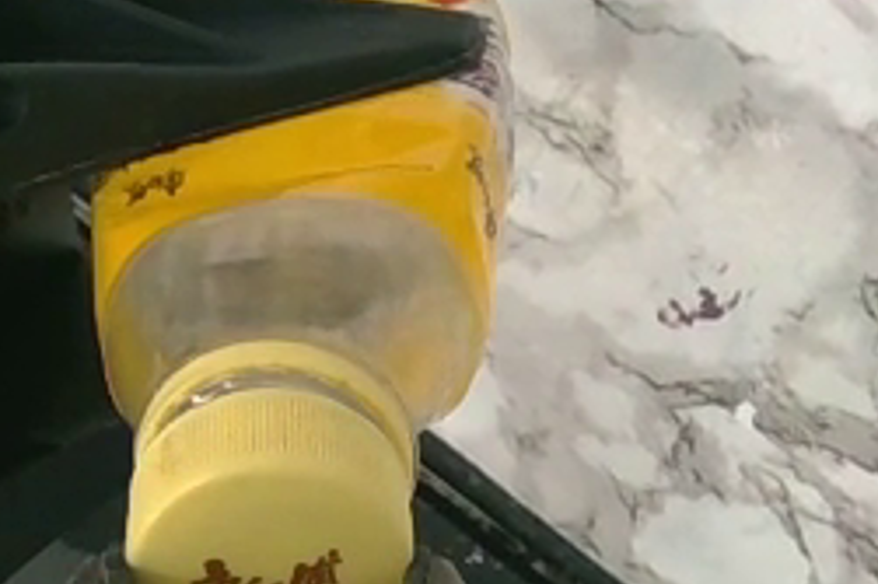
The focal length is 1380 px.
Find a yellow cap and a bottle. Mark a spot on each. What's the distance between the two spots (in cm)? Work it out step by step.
Yellow cap: pixel (271, 508), depth ≈ 13.6 cm
Bottle: pixel (295, 271), depth ≈ 18.1 cm
Difference across the image ≈ 2.8 cm
Depth difference = 18.1 - 13.6 = 4.5 cm
Distance = √(difference across the image² + depth difference²) = √(2.8² + 4.5²) = 5.3 cm
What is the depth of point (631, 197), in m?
0.403
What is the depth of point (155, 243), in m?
0.194
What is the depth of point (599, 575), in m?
0.450
